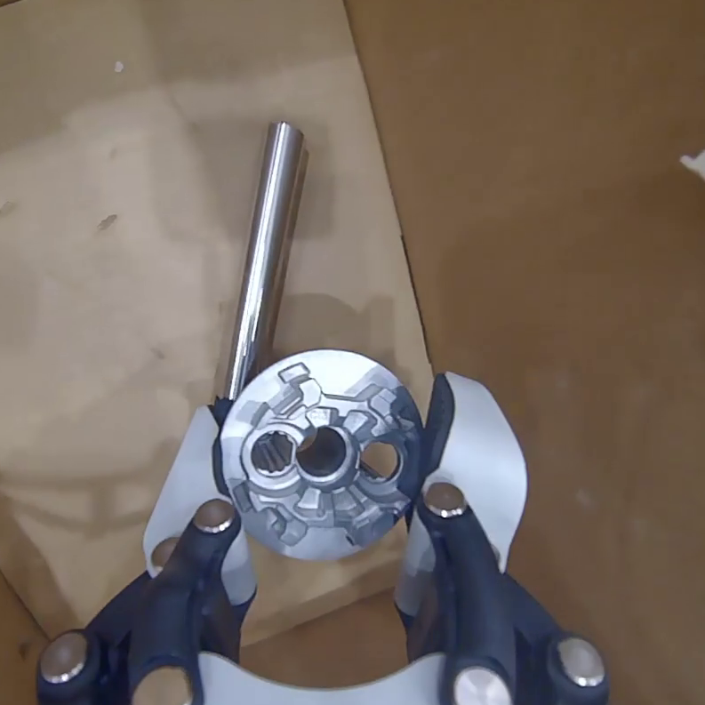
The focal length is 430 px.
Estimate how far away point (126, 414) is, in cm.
17.6
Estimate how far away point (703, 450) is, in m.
0.078
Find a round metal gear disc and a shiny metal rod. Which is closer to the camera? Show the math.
Round metal gear disc: at (297, 435), depth: about 10.6 cm
Shiny metal rod: at (285, 154), depth: about 14.8 cm
Compare the depths: 10.6 < 14.8
Closer: round metal gear disc
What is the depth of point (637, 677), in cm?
12.2
